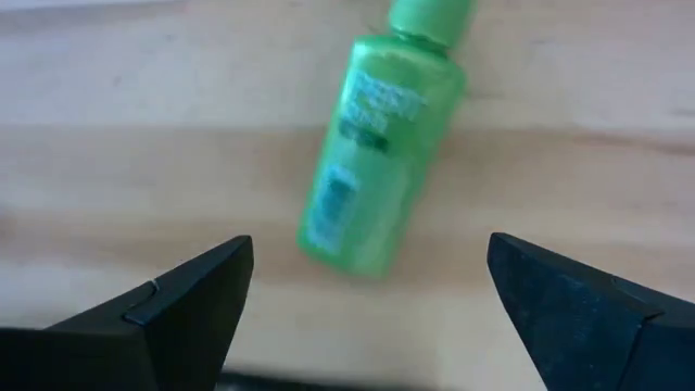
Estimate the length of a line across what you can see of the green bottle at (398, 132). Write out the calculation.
Actual size: about 3.6 cm
Opposite edges: (334, 112), (437, 145)
Apparent size = sqrt((437 - 334)^2 + (145 - 112)^2) = 108 px
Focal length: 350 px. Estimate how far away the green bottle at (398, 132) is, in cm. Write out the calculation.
Distance from the camera = focal length * actual size / apparent size = 350 * 3.6 / 108 = 11.7 cm
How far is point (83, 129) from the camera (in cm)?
16.4
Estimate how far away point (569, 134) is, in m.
0.124
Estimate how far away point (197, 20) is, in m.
0.133
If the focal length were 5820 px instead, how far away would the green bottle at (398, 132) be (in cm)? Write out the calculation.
Distance from the camera = focal length * actual size / apparent size = 5820 * 3.6 / 108 = 194.0 cm
